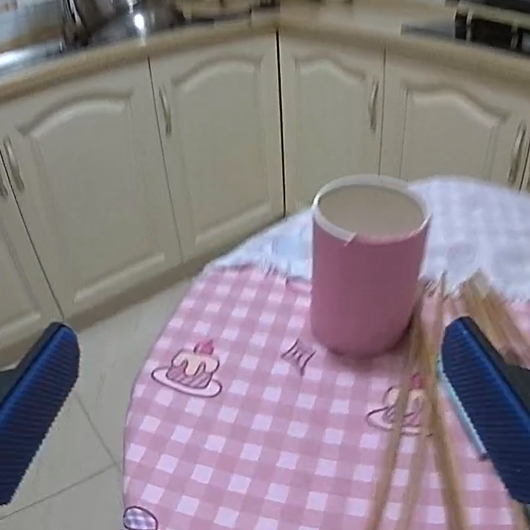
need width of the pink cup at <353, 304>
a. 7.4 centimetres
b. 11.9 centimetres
a
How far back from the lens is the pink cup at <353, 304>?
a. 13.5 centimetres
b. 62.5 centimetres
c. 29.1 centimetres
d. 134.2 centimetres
c
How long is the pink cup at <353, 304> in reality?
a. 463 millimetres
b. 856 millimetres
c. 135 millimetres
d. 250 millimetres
c
